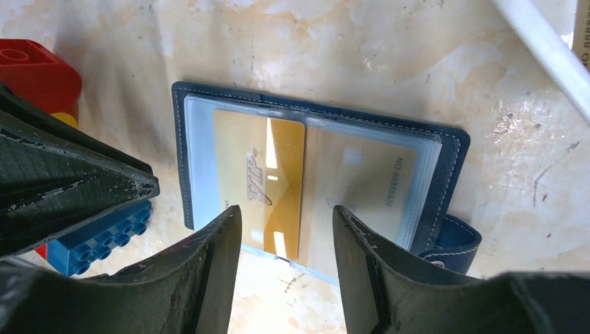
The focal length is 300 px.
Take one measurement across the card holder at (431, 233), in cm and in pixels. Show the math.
True size: about 16.0 cm
Edge pixels: (179, 166), (446, 214)
Size in the image = sqrt((446 - 179)^2 + (214 - 166)^2) = 271 px
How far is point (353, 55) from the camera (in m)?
0.138
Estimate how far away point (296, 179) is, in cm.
16.4
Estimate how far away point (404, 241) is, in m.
0.153
